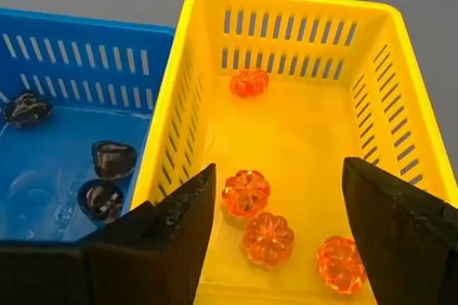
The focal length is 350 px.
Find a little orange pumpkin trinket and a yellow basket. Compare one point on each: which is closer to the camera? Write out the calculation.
Little orange pumpkin trinket: pixel (269, 235), depth ≈ 15.9 cm
Yellow basket: pixel (342, 108), depth ≈ 21.2 cm
Compare the depths: 15.9 < 21.2
Closer to the camera: little orange pumpkin trinket
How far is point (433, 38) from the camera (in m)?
0.26
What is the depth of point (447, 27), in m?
0.27
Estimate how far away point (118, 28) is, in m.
0.17
